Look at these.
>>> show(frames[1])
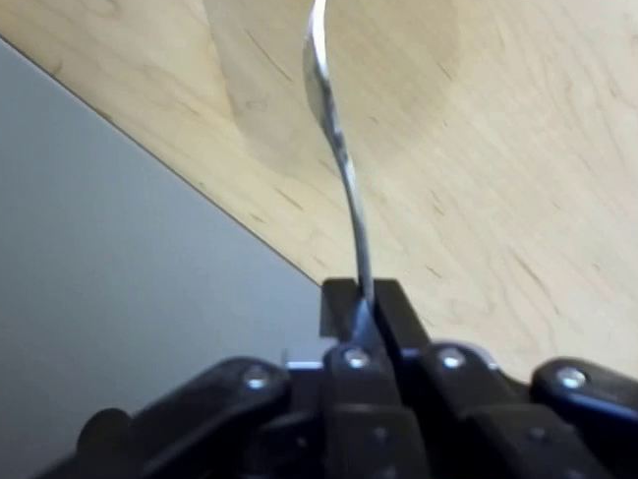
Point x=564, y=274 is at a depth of 0.454 metres.
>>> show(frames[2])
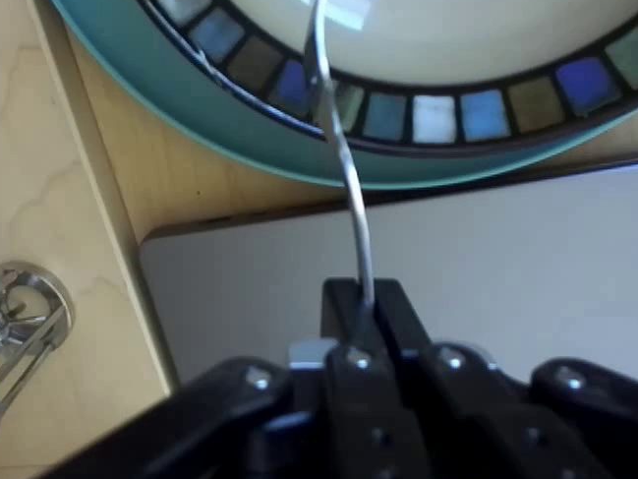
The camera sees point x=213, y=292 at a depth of 0.301 metres.
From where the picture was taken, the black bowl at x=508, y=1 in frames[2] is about 0.238 metres away.
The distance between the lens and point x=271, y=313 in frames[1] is 0.367 metres.
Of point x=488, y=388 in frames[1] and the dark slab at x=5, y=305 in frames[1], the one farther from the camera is the dark slab at x=5, y=305 in frames[1].
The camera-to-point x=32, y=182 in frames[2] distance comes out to 0.288 metres.
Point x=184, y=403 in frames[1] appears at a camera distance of 0.111 metres.
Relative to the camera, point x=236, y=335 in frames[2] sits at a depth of 0.308 metres.
